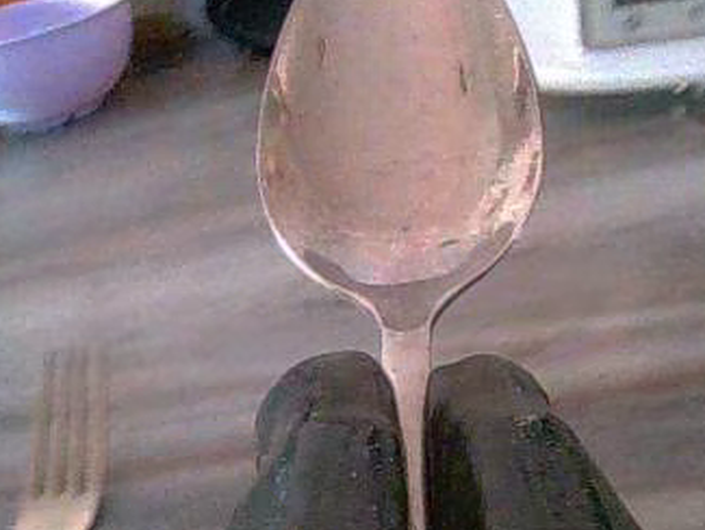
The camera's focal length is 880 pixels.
viewer distance to the spot at column 27, row 313: 30.7 centimeters
the spot at column 120, row 372 z-depth: 25.8 centimeters
nearest pick (the spoon at pixel column 400, row 124, the spot at column 113, row 491): the spoon at pixel column 400, row 124
the spot at column 79, row 342 camera range: 28.1 centimeters
